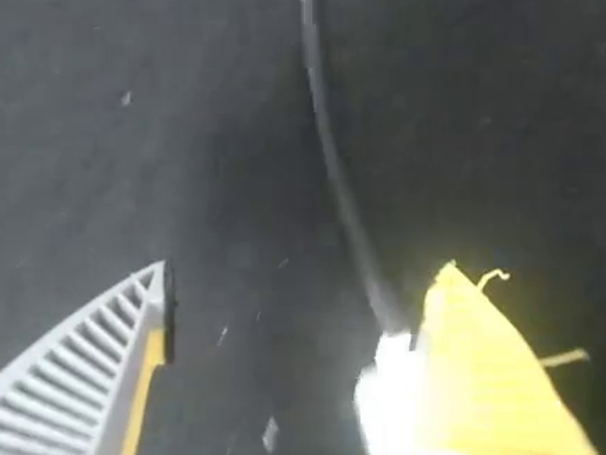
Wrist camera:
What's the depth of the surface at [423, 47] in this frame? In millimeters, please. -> 156
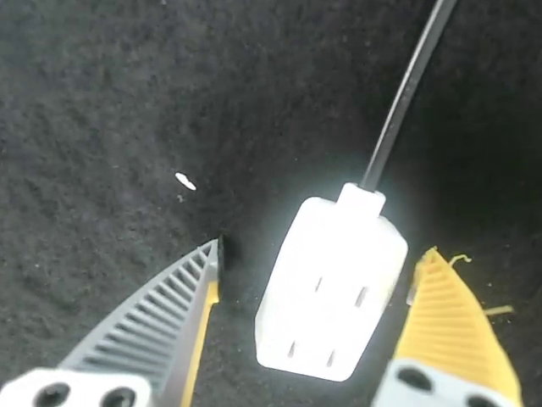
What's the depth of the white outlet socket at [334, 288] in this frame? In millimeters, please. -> 96
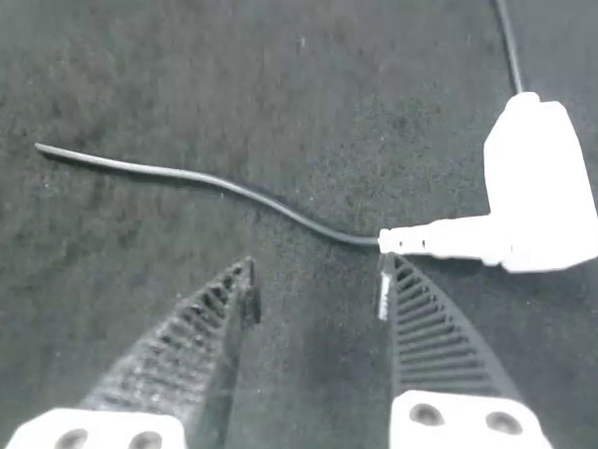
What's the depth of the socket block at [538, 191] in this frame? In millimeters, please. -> 132
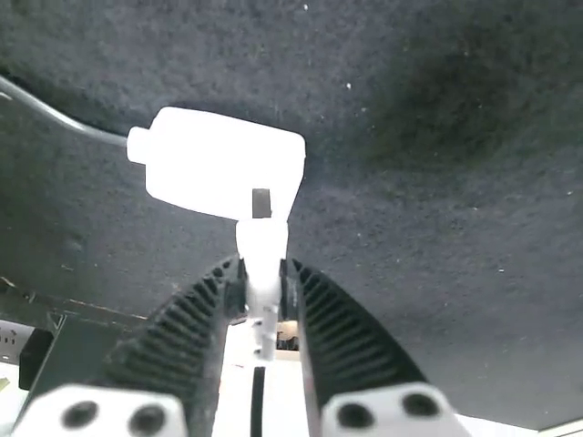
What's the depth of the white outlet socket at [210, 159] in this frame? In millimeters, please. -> 130
